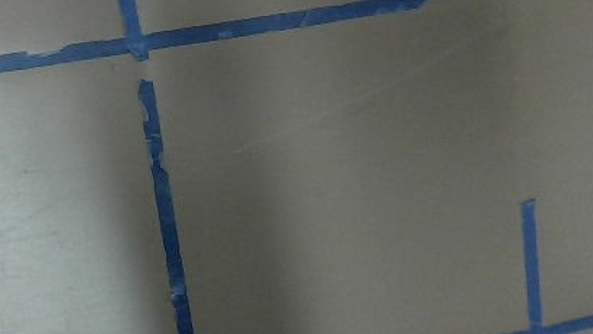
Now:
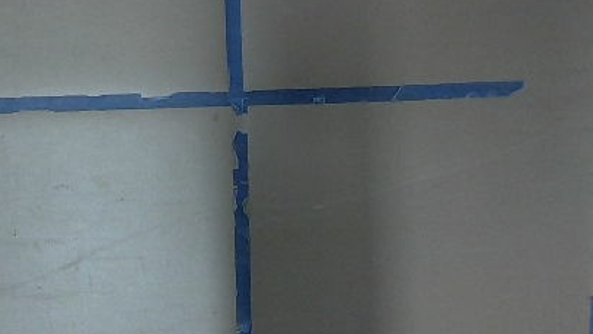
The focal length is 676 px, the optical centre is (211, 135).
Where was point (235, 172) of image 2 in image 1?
[145, 125]
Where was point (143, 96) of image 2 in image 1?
[30, 54]
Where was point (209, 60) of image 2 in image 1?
[98, 5]
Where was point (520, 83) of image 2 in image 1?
out of view
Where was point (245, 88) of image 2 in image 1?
[143, 31]
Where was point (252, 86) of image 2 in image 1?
[150, 29]
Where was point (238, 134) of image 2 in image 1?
[142, 83]
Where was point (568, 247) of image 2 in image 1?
[494, 155]
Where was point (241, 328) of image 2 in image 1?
[175, 291]
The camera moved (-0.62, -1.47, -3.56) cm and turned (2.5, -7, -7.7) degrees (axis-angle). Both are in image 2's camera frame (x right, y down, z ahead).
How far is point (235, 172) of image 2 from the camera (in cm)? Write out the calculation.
Same point in image 1: (145, 125)
Lens distortion: small
With the camera's turn undone = (145, 125) rotated by (-2.5, 7, 7.7) degrees = (228, 151)
Shift in y = 151 - 172 = -21 px
Pixels from centre = 151 - 135 = 16 px
Depth = (focal length × move down - pixels from centre × move ahead) / shift = (676 × (-1.47) - 16 × (-3.56)) / (-21) = (-993.72 - (-56.96)) / (-21) = -936.76 / (-21) = 44.6 cm
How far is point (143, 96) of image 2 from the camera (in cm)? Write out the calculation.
Same point in image 1: (30, 54)
Lens distortion: small
With the camera's turn undone = (30, 54) rotated by (-2.5, 7, 7.7) degrees = (127, 68)
Shift in y = 68 - 96 = -28 px
Pixels from centre = 68 - 135 = -67 px
Depth = (focal length × move down - pixels from centre × move ahead) / shift = (676 × (-1.47) - (-67) × (-3.56)) / (-28) = (-993.72 - 238.52) / (-28) = -1232.24 / (-28) = 44.0 cm
